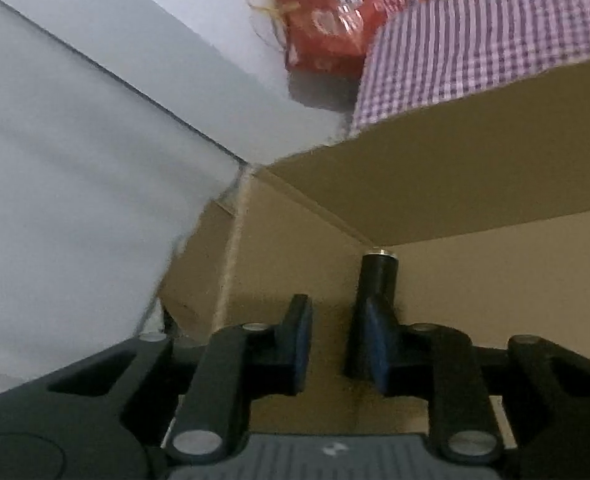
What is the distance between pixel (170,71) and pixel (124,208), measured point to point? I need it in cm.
That's roughly 37.7 centimetres.
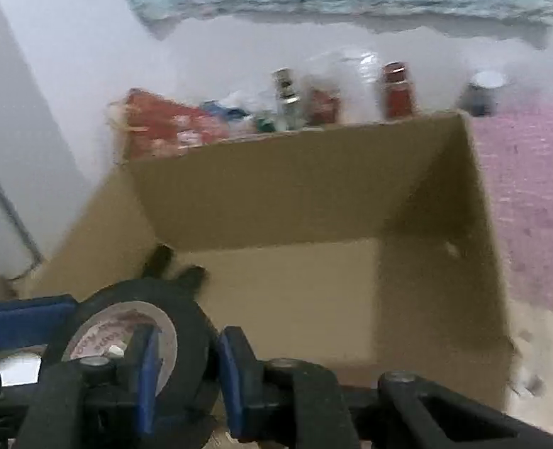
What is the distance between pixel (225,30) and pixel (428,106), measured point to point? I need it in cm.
That's roughly 64.5 centimetres.
